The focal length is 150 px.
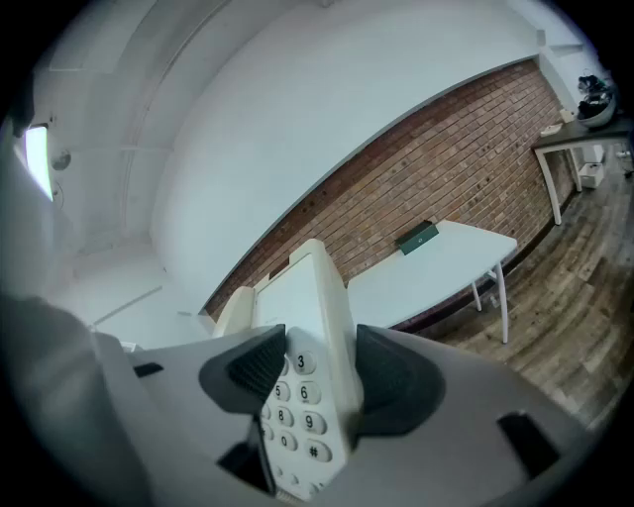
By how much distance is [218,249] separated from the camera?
122.9 cm

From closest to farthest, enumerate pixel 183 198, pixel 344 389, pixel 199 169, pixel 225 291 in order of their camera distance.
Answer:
pixel 344 389 < pixel 199 169 < pixel 183 198 < pixel 225 291

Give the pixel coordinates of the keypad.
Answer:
[288, 419]

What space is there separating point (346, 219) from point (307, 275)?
946 millimetres

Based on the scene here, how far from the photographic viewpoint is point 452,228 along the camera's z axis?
26.38 inches

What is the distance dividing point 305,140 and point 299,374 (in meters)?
1.050

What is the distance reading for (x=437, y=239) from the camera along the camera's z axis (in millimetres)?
705

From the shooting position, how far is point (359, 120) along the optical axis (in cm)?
68.2

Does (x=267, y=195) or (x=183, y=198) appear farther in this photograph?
(x=183, y=198)

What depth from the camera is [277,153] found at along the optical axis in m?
0.852

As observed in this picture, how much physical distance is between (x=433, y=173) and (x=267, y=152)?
1095 millimetres

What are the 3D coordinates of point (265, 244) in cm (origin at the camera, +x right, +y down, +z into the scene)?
(-46.9, -7.8, 126.4)

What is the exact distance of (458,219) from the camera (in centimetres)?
79.1

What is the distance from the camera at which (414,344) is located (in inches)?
2.66

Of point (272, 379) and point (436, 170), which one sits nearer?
point (272, 379)

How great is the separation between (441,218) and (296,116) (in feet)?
3.786

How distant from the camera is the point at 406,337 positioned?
0.078 metres

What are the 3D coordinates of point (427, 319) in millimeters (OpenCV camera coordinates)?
(904, 558, 1040)
